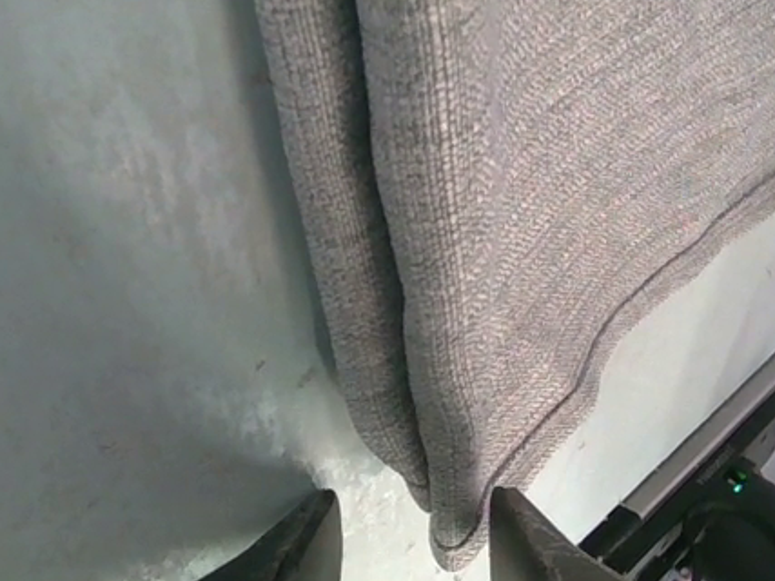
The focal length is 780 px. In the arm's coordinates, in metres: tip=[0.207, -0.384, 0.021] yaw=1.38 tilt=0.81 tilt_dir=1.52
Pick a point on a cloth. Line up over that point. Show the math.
Cloth: pixel (552, 122)
Spot straight below the gripper: (362, 470)
Error right in the picture ≈ 0.040 m
Error up in the picture ≈ 0.061 m
Picture right, in the arm's axes = (cos(yaw), sin(yaw)) = (cos(1.38), sin(1.38)) = (0.190, 0.982)
Picture up, in the arm's axes = (-sin(yaw), cos(yaw)) = (-0.982, 0.190)
Move = error right * picture right + error up * picture up = 0.040 * (0.190, 0.982) + 0.061 * (-0.982, 0.190) = (-0.052, 0.051) m
Target = tip + move = (0.207, -0.384) + (-0.052, 0.051) = (0.155, -0.333) m
Length of the move = sqrt((-0.052)^2 + 0.051^2) = 0.073 m
Lined up before moving (within 0.02 m)? 0.073 >= 0.02, so no
